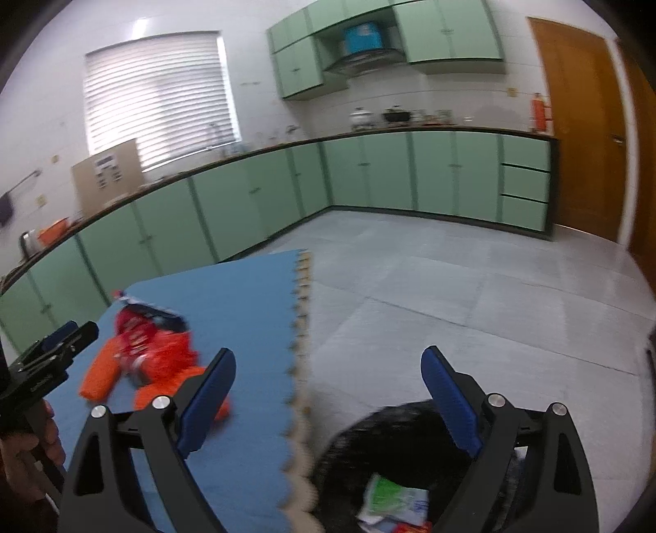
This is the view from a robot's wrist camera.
Measured from the camera, the closer of the black-lined bin at (353, 447) and the spot at pixel (124, 216) is the black-lined bin at (353, 447).
In this image, the depth of the spot at pixel (295, 408) is roughly 0.22 metres.
Seen from the camera, the spot at pixel (470, 384) lies at a depth of 0.08 metres.
Of the spot at pixel (221, 188) and the spot at pixel (402, 199), the camera is farther from the spot at pixel (402, 199).
The depth of the spot at pixel (474, 131) is 1.34 metres.
